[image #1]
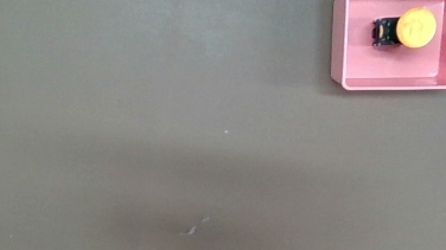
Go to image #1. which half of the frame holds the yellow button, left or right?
right
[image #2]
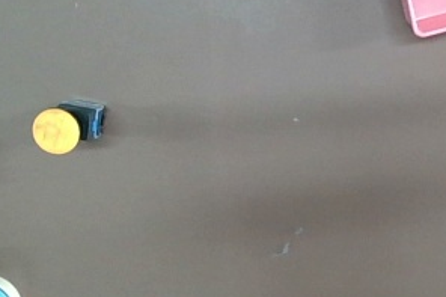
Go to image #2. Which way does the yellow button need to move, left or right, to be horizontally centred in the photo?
right
